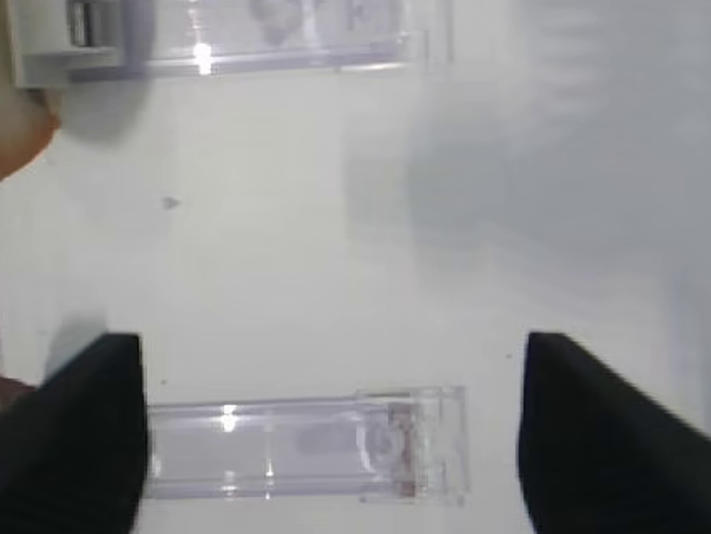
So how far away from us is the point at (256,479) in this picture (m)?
0.296
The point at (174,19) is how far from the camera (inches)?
10.3
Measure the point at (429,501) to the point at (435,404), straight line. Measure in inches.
1.4
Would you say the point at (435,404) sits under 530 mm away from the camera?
Yes.
